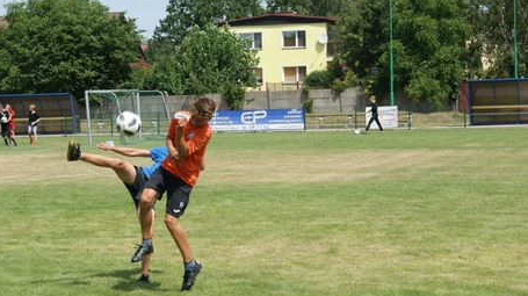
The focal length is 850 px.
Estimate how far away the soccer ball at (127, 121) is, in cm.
906.2
